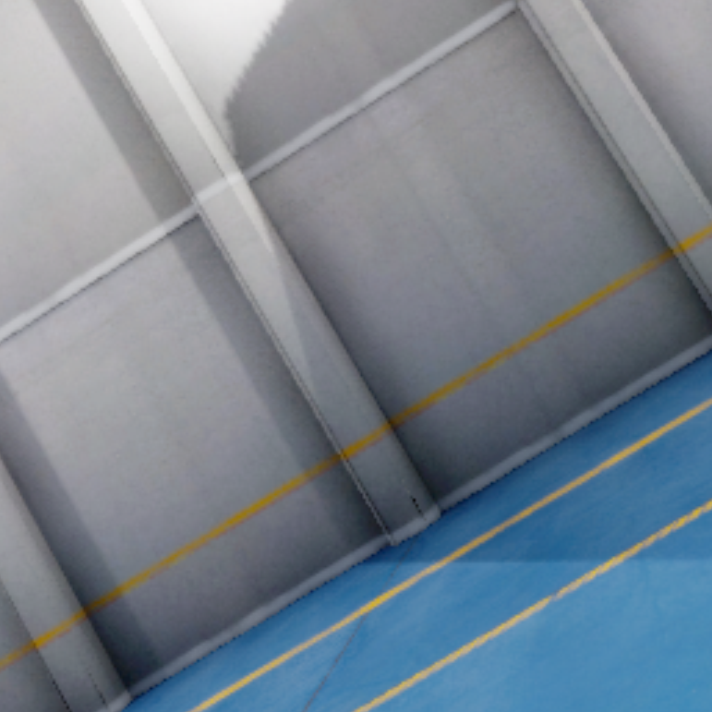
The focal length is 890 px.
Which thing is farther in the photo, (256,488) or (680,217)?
(256,488)

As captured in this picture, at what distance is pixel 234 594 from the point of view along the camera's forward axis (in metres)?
10.6

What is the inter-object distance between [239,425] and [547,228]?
388 cm

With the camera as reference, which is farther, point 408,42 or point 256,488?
point 256,488

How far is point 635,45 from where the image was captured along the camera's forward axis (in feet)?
26.9

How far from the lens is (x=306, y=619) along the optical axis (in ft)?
30.4

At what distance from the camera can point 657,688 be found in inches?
150

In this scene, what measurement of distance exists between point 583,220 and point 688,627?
5.36m

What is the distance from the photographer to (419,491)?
9.59 meters

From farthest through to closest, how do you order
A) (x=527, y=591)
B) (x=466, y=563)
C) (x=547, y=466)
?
(x=547, y=466), (x=466, y=563), (x=527, y=591)

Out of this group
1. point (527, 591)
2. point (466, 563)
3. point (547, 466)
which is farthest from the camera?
point (547, 466)

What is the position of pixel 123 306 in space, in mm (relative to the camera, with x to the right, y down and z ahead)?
(-2389, -646, 10444)

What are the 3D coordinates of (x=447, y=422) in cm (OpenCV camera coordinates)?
(100, 63, 954)

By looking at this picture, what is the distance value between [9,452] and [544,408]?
586 cm

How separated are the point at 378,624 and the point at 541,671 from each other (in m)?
2.87

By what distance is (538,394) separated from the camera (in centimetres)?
919

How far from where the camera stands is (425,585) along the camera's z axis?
7.58m

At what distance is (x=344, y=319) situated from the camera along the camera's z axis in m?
9.70

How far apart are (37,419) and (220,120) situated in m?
3.80

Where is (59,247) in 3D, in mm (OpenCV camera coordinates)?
(-3103, -1285, 10561)

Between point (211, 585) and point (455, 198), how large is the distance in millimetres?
4834

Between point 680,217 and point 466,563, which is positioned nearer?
point 466,563

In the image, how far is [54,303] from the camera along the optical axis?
35.1 ft
